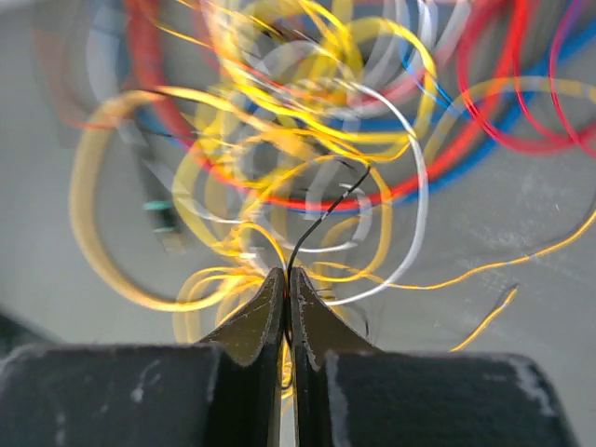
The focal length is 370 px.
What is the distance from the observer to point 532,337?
0.215 metres

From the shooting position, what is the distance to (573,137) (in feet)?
0.623

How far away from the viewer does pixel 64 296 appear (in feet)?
1.109

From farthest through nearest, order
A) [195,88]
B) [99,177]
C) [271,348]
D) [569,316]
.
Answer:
[99,177], [195,88], [569,316], [271,348]

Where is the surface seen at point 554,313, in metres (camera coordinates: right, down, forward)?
(0.149, 0.050, 0.209)

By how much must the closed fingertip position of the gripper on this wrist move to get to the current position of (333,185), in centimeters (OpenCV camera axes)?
(2.7, -4.6, 8.7)

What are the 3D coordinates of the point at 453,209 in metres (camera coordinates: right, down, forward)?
(0.093, -0.010, 0.217)

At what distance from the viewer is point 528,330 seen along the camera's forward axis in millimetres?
215

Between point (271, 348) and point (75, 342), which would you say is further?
point (75, 342)

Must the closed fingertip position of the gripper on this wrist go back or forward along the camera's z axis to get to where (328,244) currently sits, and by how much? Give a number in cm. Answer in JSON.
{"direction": "forward", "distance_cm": 9.6}

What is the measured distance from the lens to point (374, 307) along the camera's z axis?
24.3 centimetres

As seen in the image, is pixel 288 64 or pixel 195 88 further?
pixel 195 88

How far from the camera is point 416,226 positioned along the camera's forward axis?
225 millimetres

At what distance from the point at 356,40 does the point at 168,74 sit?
0.136 meters

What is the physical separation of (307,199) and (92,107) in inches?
7.63

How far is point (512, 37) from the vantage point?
18.3cm

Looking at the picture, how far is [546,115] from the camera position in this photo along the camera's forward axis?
0.192 metres

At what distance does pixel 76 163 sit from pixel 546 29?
338 millimetres

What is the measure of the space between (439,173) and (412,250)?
5.0cm

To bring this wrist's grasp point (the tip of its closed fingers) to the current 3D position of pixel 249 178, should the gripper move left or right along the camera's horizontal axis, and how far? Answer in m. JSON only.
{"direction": "left", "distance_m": 0.030}

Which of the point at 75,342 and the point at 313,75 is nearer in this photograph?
the point at 313,75

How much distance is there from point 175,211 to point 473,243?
208mm

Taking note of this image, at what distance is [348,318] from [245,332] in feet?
0.583

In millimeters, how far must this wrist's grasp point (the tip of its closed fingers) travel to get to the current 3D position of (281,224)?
106

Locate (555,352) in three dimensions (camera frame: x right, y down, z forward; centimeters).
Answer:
(15.2, 7.4, 21.2)

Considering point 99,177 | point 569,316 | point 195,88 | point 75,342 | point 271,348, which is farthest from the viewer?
point 75,342

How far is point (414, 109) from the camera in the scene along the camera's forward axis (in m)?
0.208
